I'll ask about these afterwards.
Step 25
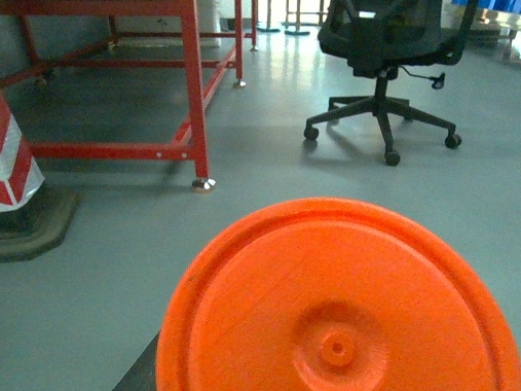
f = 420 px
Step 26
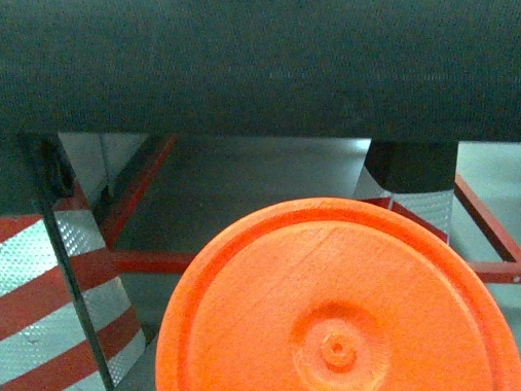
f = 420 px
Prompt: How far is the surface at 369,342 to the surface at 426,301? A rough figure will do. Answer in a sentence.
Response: The 3D distance between the surface at 369,342 and the surface at 426,301 comes to 1 centimeter.

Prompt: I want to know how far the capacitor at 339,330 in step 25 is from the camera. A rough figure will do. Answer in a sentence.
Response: The camera's distance to the capacitor at 339,330 in step 25 comes out to 6 centimeters.

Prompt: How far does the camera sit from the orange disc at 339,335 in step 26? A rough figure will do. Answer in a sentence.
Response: The distance between the lens and the orange disc at 339,335 in step 26 is 6 centimeters.

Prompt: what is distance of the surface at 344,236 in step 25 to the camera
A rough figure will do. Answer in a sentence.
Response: The surface at 344,236 in step 25 has a depth from the camera of 7 centimeters.

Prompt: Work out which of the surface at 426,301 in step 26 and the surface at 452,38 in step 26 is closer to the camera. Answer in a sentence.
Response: Measured from the camera, the closer of the surface at 426,301 in step 26 and the surface at 452,38 in step 26 is the surface at 426,301 in step 26.

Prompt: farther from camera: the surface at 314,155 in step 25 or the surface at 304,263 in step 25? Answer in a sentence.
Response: Given the surface at 314,155 in step 25 and the surface at 304,263 in step 25, the farther one from the lens is the surface at 314,155 in step 25.

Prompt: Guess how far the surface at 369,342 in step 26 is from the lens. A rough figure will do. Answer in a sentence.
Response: The camera's distance to the surface at 369,342 in step 26 comes out to 6 centimeters.

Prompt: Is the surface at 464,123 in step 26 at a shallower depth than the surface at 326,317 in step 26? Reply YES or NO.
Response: NO.

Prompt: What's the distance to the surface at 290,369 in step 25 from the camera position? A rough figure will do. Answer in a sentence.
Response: The surface at 290,369 in step 25 sits 6 centimeters from the camera.

